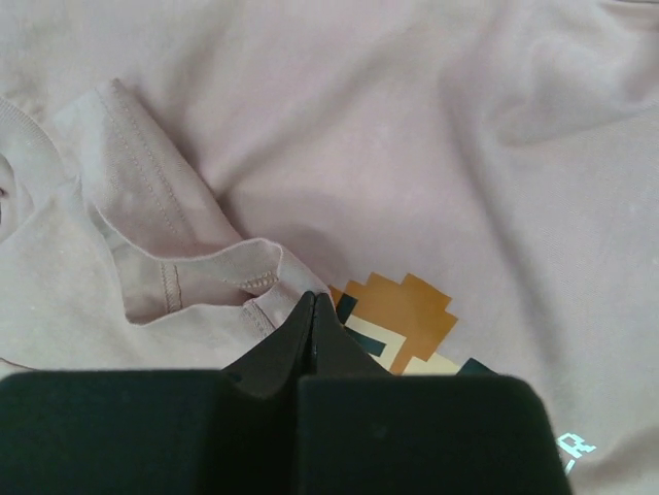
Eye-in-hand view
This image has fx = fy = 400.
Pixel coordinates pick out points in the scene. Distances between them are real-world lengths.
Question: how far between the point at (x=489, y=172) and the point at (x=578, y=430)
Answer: 0.124 meters.

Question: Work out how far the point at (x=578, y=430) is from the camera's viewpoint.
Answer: 0.179 meters.

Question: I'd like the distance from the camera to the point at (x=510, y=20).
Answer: 0.135 meters.

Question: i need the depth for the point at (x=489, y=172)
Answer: 0.150 meters.

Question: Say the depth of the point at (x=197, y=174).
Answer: 0.165 meters.

